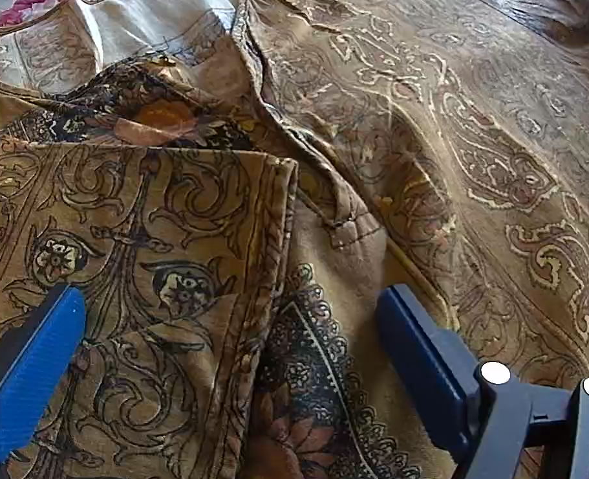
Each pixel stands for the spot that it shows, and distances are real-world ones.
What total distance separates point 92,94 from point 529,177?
200 millimetres

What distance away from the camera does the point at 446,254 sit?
131mm

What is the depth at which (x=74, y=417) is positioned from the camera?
0.305ft

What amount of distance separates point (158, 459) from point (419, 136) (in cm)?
14.5

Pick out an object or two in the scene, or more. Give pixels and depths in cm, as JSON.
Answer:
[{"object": "mustard-gold paisley-printed cotton garment", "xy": [467, 153], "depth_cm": 16.1}]

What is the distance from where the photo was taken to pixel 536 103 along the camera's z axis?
0.192 meters

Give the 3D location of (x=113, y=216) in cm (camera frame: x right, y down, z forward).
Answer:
(-6.0, -0.7, 12.4)

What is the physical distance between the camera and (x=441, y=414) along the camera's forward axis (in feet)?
0.245

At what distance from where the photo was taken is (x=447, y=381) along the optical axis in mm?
77

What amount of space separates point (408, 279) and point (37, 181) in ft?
0.443

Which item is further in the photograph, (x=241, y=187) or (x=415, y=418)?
(x=241, y=187)

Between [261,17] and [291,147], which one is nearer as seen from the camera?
[291,147]

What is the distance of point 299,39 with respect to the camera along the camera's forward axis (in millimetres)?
187

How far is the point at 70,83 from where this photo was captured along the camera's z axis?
0.156 meters

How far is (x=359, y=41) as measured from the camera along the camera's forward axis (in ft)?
0.635

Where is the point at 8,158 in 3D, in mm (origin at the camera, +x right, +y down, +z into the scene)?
(-114, -30, 128)

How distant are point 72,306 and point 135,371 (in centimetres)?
2.5
